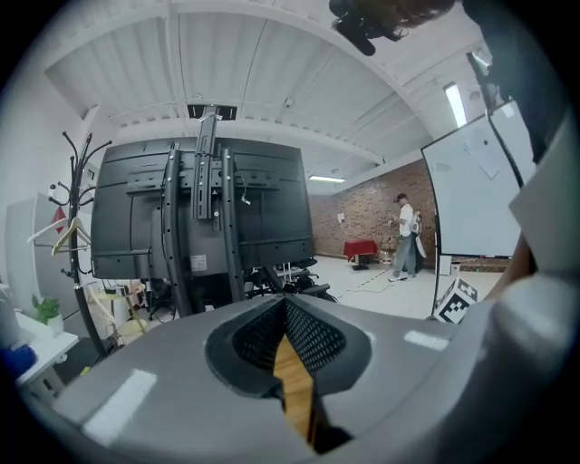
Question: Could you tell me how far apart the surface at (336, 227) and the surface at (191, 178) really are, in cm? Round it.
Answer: 476 centimeters

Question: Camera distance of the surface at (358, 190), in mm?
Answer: 3824 millimeters

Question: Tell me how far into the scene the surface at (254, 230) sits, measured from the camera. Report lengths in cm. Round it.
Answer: 62 centimeters

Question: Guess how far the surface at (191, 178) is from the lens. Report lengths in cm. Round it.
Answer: 45 centimeters

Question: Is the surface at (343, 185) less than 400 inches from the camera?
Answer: yes

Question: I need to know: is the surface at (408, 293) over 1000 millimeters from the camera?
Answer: yes

